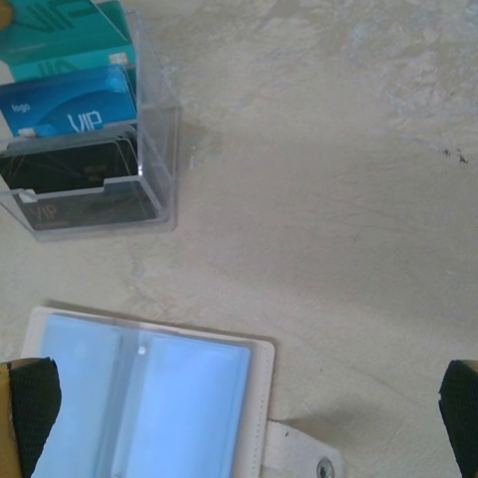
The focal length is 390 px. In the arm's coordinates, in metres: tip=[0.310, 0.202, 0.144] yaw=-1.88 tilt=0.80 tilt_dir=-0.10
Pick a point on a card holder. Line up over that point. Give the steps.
Card holder: pixel (142, 393)
Where the gripper would land: (299, 370)
Gap right in the image ≈ -0.090 m
Gap up in the image ≈ -0.014 m
Image right, in the arm's axes = (cos(yaw), sin(yaw)) = (cos(-1.88), sin(-1.88)) = (-0.304, -0.953)
Image up, in the arm's axes = (-sin(yaw), cos(yaw)) = (0.953, -0.304)
Move = gap right × image right + gap up × image up = -0.090 × (-0.304, -0.953) + (-0.014) × (0.953, -0.304) = (0.014, 0.090) m
Goal = tip + move = (0.310, 0.202) + (0.014, 0.090) = (0.324, 0.292) m
Length of the move = √(0.014² + 0.090²) = 0.091 m
Lined up before moving (within 0.02 m)? 0.091 ≥ 0.02, so no
